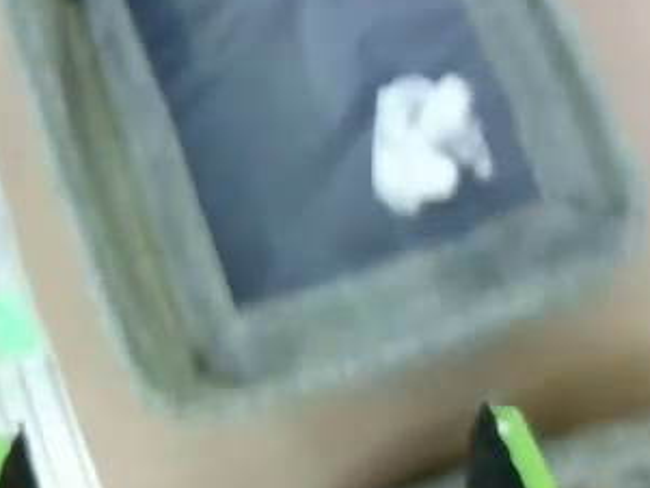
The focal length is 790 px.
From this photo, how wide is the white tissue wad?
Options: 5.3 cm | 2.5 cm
5.3 cm
